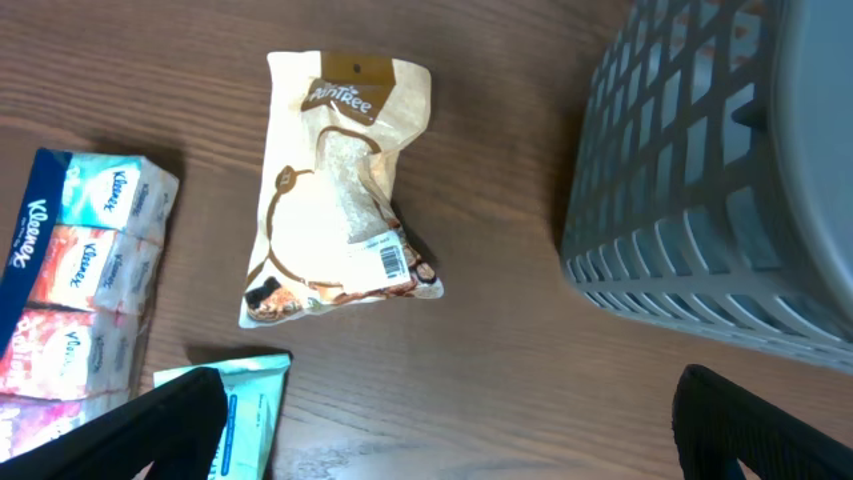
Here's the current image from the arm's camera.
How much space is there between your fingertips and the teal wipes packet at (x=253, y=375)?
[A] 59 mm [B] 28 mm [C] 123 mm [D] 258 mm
D
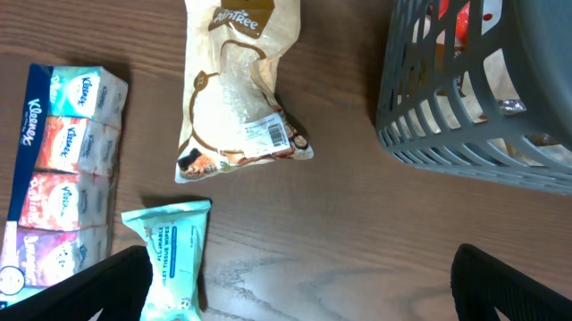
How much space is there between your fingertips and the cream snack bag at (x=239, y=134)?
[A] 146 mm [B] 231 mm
B
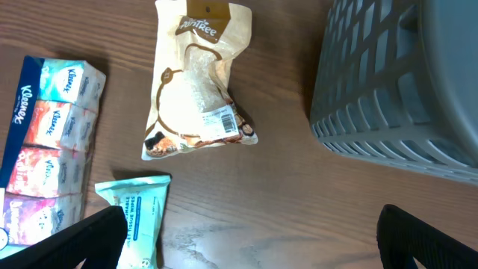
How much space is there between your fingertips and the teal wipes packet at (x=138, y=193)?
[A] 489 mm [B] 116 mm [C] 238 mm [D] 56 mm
C
